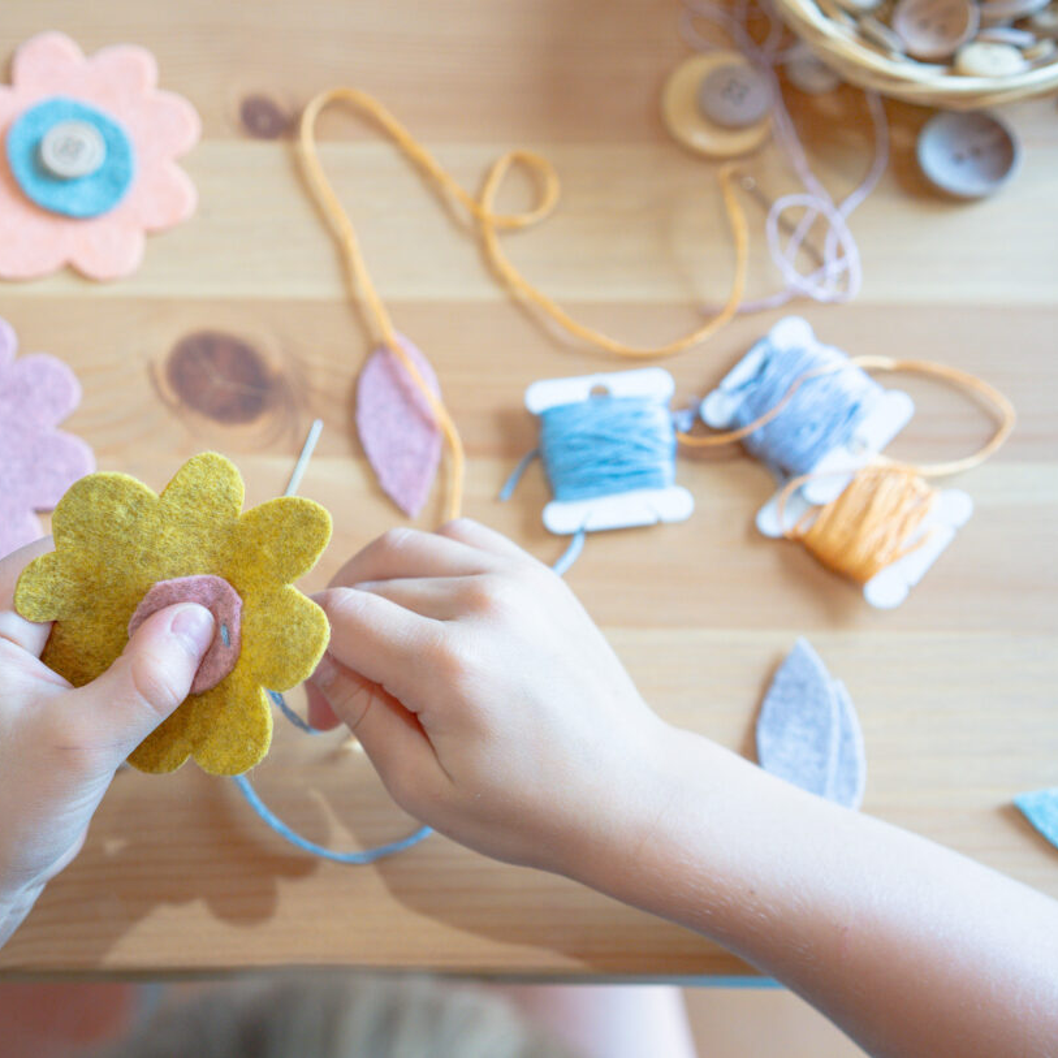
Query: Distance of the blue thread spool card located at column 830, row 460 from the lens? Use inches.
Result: The blue thread spool card located at column 830, row 460 sits about 12 inches away.
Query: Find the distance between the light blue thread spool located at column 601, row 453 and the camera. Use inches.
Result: The depth is 12 inches.
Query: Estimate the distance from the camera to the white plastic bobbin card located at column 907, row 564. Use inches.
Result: Maybe 12 inches.
